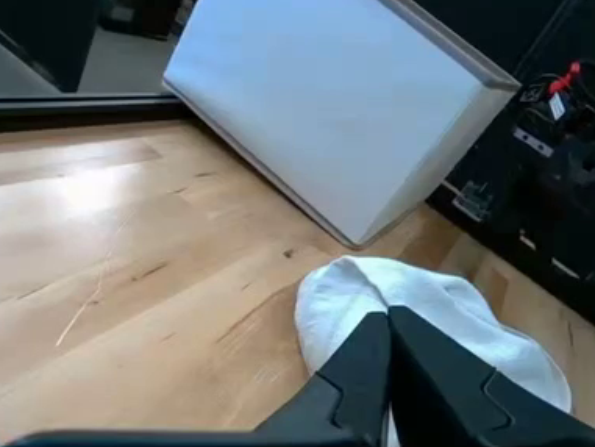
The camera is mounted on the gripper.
| the spot at pixel 539,41 vs the spot at pixel 208,160 nearer | spot at pixel 208,160 |
| the spot at pixel 142,19 vs the spot at pixel 439,200 nearer | spot at pixel 439,200 |
| the spot at pixel 92,360 vs the spot at pixel 219,5 nearer | spot at pixel 92,360 |
| the spot at pixel 472,421 depth estimate (inches) | 2.3 |
| measured distance the spot at pixel 142,19 to the spot at pixel 208,160 (inches) | 106.5 |
| the spot at pixel 92,360 → the spot at pixel 219,5 length (inches) | 14.4 |
